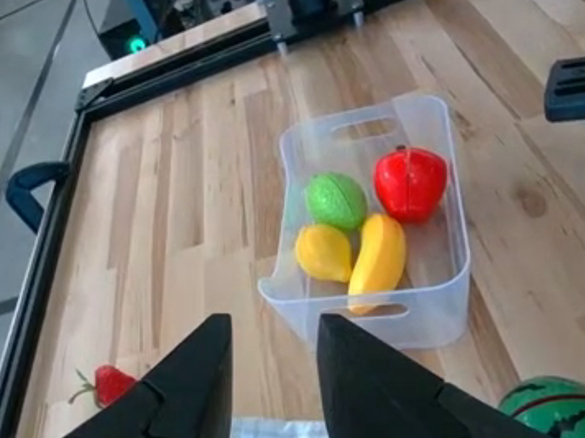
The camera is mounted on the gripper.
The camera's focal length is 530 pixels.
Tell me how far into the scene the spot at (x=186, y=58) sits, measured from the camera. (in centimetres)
81 cm
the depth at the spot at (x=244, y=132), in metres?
0.65 m
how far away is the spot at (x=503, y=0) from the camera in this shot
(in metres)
0.66 m
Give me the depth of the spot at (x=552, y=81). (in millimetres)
398 mm
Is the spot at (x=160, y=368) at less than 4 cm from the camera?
no
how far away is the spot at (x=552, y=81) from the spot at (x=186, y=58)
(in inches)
22 in
